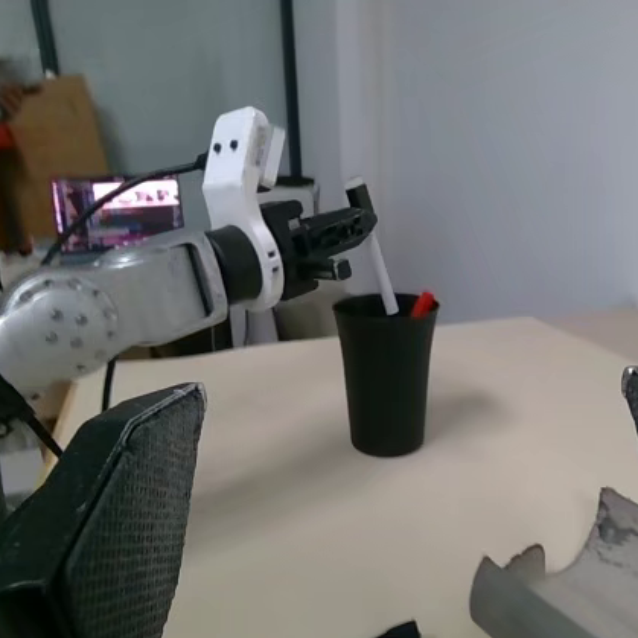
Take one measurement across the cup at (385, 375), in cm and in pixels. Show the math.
Real size ~ 6.5 cm
Edge pixels: (344, 375), (428, 375)
Apparent size = 428 - 344 = 84 px
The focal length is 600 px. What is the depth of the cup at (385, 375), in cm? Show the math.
Distance = focal length * real size / apparent size = 600 * 6.5 / 84 = 46.4 cm
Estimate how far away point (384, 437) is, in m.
0.458
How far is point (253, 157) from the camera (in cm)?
36.4
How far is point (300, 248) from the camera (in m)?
0.393
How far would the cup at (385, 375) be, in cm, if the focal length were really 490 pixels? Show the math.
Distance = focal length * real size / apparent size = 490 * 6.5 / 84 = 37.9 cm
